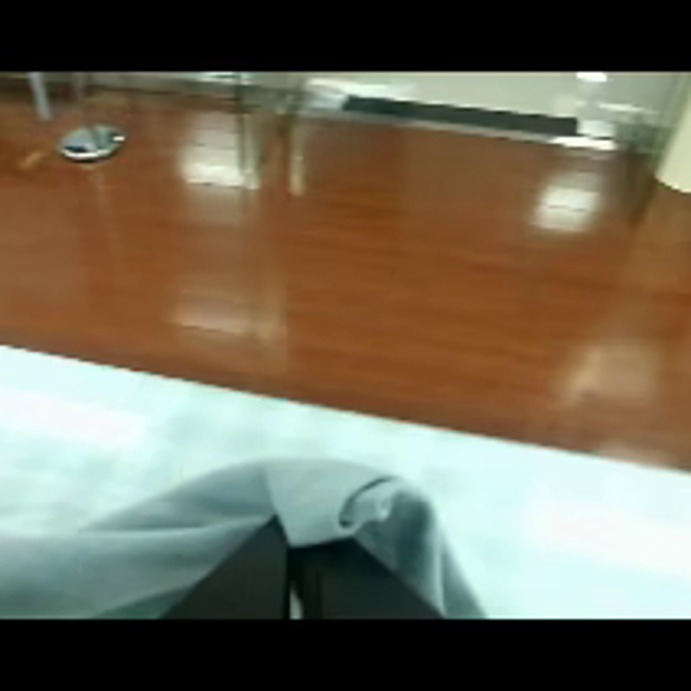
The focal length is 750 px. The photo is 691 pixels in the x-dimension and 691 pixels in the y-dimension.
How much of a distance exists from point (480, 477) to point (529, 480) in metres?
0.055

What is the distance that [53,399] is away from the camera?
0.931m

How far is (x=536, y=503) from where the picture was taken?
0.836 meters

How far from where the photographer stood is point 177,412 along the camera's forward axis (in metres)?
0.919

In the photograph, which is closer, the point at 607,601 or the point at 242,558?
the point at 242,558

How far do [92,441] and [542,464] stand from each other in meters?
0.534

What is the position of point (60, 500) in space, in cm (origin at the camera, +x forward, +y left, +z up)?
(82.1, 32.4, -17.6)

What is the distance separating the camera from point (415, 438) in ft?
2.951

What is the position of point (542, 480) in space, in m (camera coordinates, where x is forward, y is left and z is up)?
(0.860, -0.223, -0.154)

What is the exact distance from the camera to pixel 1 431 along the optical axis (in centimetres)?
89.0

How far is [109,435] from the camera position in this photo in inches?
35.06

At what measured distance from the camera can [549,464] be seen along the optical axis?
0.878m

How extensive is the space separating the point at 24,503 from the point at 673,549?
706mm

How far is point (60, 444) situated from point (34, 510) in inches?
3.67

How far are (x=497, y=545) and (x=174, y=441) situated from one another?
1.277 feet

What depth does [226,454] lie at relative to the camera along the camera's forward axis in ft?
2.869

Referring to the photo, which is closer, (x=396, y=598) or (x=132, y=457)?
(x=396, y=598)

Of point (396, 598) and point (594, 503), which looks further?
point (594, 503)

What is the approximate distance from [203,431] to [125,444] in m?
0.095

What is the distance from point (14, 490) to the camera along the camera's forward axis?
0.828 m

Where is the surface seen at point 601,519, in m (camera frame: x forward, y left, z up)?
(0.824, -0.277, -0.190)
